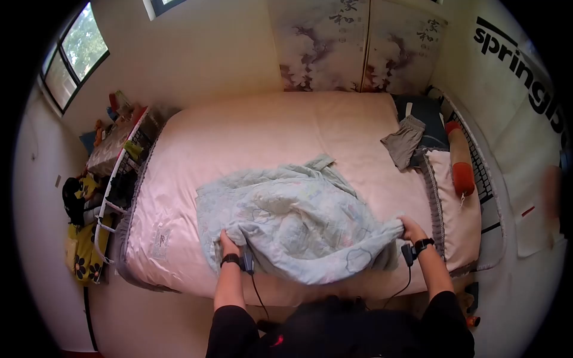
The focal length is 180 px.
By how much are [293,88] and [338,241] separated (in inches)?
44.87

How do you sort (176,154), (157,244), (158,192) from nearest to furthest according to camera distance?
1. (157,244)
2. (158,192)
3. (176,154)

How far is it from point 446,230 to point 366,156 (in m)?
0.612

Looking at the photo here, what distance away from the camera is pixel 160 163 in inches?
41.94

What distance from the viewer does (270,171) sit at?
3.051 ft

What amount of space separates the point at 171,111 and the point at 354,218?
168.0cm

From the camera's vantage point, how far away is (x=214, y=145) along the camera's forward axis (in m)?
1.105

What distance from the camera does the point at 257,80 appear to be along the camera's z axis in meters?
1.173

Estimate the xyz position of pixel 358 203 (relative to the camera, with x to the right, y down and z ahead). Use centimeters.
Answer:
(29.4, 5.3, 78.3)

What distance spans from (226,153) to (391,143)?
1020mm

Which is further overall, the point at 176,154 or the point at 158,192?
the point at 176,154

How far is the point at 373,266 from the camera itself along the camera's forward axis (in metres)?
0.656

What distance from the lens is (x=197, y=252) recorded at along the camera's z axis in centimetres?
79.5

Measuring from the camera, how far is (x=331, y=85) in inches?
46.44

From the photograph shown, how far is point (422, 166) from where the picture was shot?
0.822 metres

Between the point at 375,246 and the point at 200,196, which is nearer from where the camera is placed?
the point at 375,246

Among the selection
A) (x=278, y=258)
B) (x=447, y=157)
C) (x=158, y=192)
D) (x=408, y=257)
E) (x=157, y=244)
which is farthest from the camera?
(x=158, y=192)

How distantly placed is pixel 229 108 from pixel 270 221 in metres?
0.955

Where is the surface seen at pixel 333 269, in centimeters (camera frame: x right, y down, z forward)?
(14.8, 27.6, 60.5)

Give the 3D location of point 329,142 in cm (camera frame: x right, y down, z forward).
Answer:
(21.7, -29.2, 104.8)

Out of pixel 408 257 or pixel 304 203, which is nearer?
pixel 408 257

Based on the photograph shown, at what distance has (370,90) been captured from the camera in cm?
120.5

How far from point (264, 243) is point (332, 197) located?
338 mm
